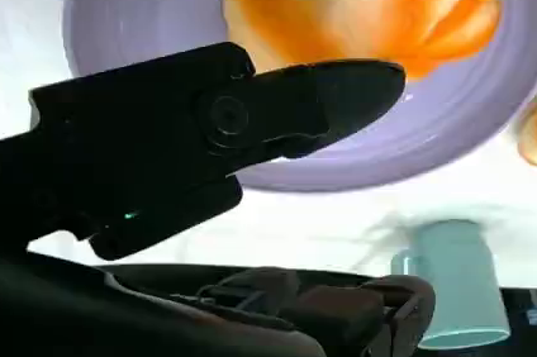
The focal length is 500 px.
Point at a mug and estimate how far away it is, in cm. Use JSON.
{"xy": [447, 255], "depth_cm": 42.0}
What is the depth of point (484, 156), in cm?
33.2
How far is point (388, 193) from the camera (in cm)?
37.2
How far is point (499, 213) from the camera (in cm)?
42.2
